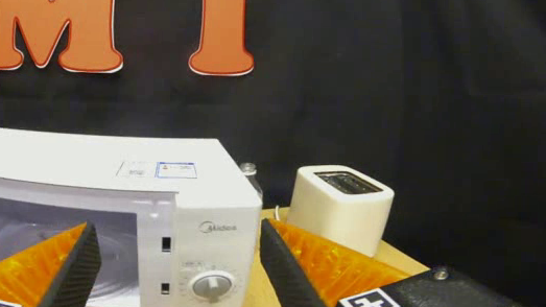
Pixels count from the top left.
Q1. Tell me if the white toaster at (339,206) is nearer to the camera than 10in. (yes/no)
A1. No.

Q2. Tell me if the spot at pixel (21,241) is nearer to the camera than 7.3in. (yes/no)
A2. No.

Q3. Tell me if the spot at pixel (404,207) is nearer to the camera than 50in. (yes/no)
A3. Yes.

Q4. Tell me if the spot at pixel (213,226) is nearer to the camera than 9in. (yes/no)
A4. No.

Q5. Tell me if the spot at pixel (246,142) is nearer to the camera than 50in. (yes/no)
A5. Yes.

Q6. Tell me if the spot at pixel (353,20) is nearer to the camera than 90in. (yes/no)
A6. Yes.

